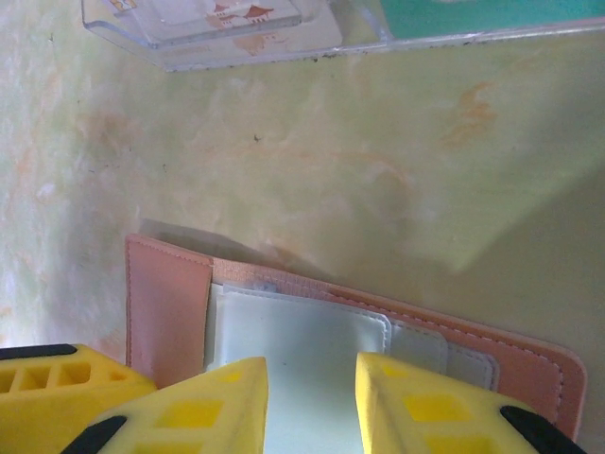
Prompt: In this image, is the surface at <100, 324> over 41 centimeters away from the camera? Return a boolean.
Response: false

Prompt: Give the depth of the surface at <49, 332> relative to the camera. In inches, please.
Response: 9.5 inches

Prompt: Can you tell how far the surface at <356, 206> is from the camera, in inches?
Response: 3.9 inches

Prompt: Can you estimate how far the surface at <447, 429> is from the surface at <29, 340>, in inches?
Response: 12.1 inches

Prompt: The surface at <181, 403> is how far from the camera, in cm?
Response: 7.1 centimeters

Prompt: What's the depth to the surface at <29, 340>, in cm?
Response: 26.4 centimeters

